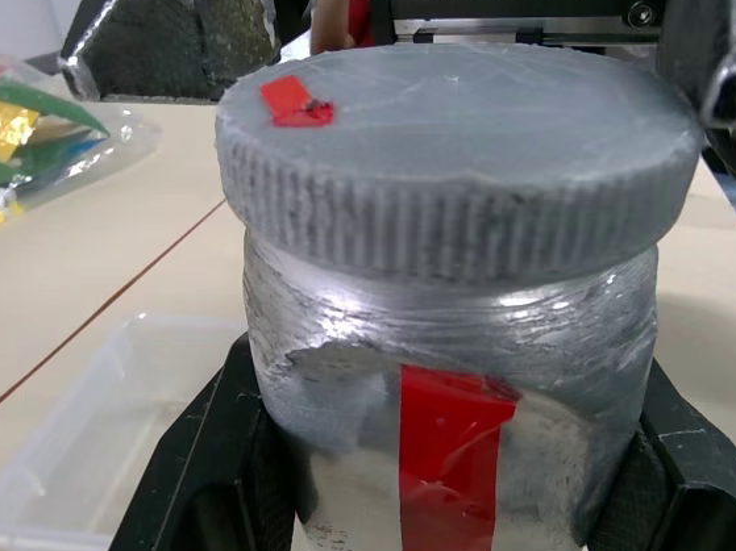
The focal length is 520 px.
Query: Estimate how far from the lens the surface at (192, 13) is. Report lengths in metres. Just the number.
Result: 0.066
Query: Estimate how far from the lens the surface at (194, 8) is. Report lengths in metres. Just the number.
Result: 0.066
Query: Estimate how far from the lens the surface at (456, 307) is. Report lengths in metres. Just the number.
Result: 0.050
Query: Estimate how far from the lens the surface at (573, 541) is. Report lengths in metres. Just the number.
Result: 0.068
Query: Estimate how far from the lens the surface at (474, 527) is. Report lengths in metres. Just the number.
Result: 0.062
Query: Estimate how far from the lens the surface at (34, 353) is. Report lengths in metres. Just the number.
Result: 0.236
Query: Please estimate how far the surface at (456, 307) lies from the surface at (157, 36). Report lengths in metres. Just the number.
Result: 0.048
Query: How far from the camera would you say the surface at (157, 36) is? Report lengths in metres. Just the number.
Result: 0.062
